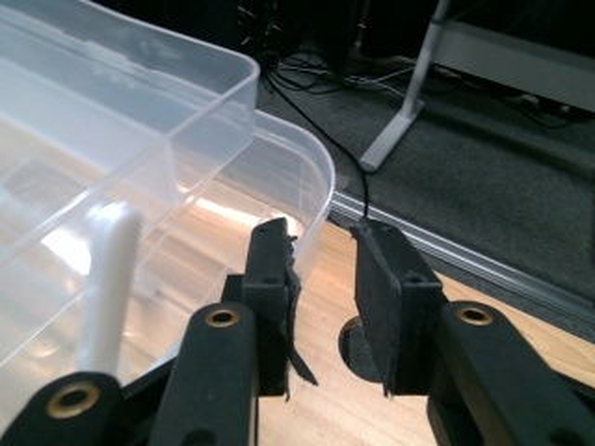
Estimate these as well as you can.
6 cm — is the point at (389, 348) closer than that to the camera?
no

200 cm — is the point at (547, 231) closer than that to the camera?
yes

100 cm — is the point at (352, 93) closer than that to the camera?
no

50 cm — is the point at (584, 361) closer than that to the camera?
yes

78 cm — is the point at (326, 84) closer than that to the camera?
no

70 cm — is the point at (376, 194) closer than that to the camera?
no

